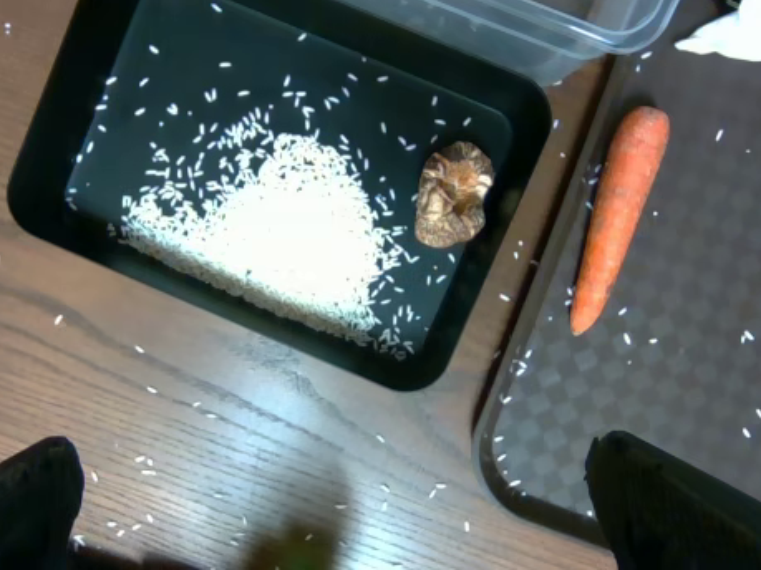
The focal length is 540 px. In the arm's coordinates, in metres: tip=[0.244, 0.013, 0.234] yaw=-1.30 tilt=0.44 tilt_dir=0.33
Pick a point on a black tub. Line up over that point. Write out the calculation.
Black tub: at (85, 125)
Where the gripper would land: (344, 319)
Offset right in the image ≈ -0.166 m
Offset up in the image ≈ 0.122 m
Image right, in the arm's axes = (cos(yaw), sin(yaw)) = (cos(-1.30), sin(-1.30)) = (0.267, -0.964)
Image up, in the arm's axes = (-sin(yaw), cos(yaw)) = (0.964, 0.267)
Move = offset right × image right + offset up × image up = -0.166 × (0.267, -0.964) + 0.122 × (0.964, 0.267) = (0.073, 0.193) m
Target = tip + move = (0.244, 0.013) + (0.073, 0.193) = (0.317, 0.206) m
Length of the move = √(0.073² + 0.193²) = 0.206 m
Lined up before moving (within 0.02 m)? 0.206 ≥ 0.02, so no
